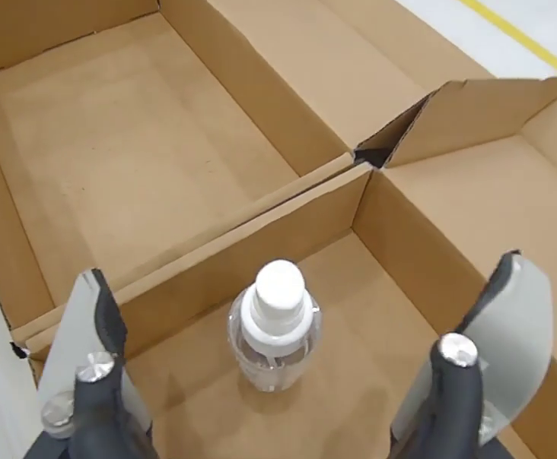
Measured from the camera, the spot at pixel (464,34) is 137.5cm away.
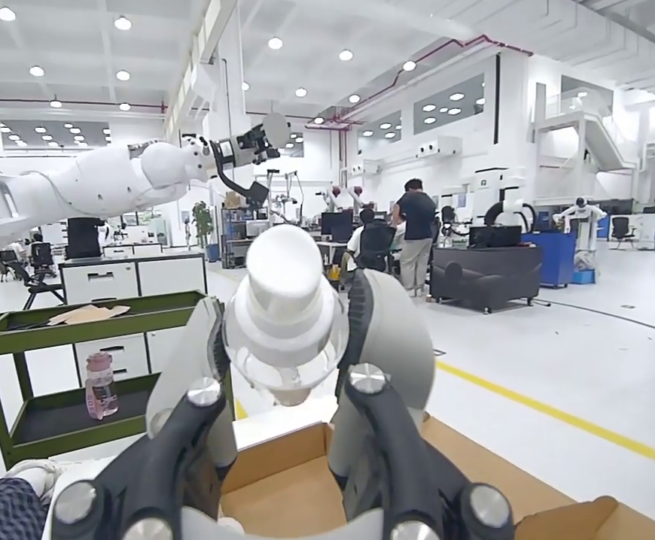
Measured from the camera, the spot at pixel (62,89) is 586.1cm away.
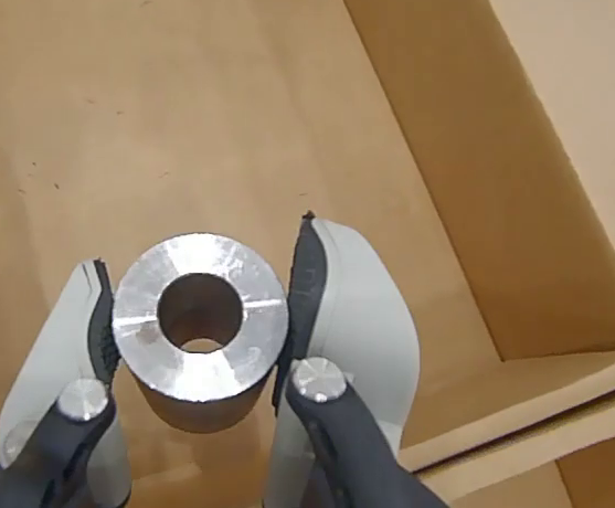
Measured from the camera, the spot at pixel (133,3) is 22.5cm away.
